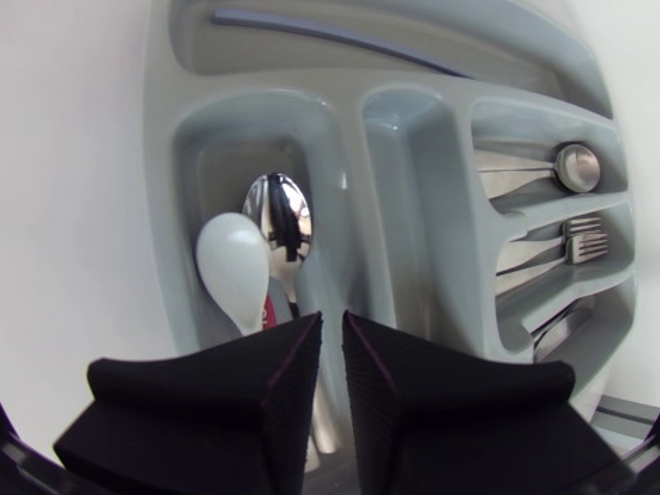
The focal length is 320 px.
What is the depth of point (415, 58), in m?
0.168
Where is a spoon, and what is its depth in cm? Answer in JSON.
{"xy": [231, 247], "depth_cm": 11.0}
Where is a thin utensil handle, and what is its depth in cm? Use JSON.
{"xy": [519, 278], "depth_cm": 19.0}
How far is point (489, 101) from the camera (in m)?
0.126
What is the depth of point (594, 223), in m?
0.223
